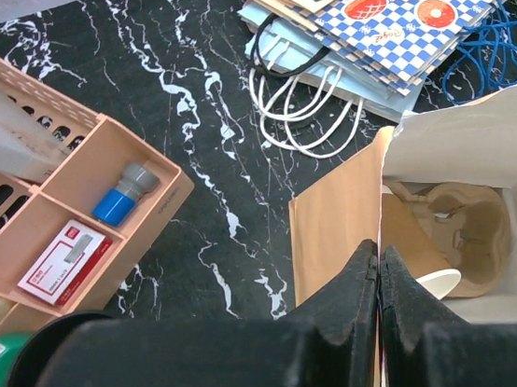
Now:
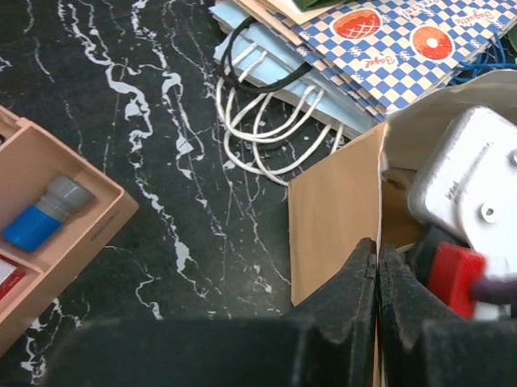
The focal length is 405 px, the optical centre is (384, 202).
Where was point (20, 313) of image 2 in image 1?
[110, 275]
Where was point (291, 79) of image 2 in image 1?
[312, 62]
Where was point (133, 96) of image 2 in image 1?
[182, 95]
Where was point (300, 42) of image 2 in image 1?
[317, 28]
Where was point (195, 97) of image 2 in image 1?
[233, 90]
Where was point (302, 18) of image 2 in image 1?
[316, 7]
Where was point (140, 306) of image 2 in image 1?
[202, 267]
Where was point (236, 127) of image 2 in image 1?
[269, 110]
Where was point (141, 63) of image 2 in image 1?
[186, 67]
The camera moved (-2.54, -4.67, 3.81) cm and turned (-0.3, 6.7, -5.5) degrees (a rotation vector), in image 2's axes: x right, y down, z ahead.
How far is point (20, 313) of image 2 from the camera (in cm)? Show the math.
In image 1: (110, 275)
Lens distortion: too large to triangulate
Estimated depth ≈ 30.2 cm
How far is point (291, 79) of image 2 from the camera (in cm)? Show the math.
In image 1: (312, 62)
Lens distortion: small
Corrected for the turn = (312, 62) rotated by (0.3, -6.7, 5.5) degrees = (276, 47)
Shift in y = 47 − 79 = -32 px
Pixels from centre = 47 − 202 = -155 px
Depth = (focal length × move down − pixels from centre × move ahead) ÷ shift = (405 × (-4.67) − (-155) × 3.81) ÷ (-32) = (-1891.35 − (-590.55)) ÷ (-32) = -1300.8 ÷ (-32) = 40.6 cm
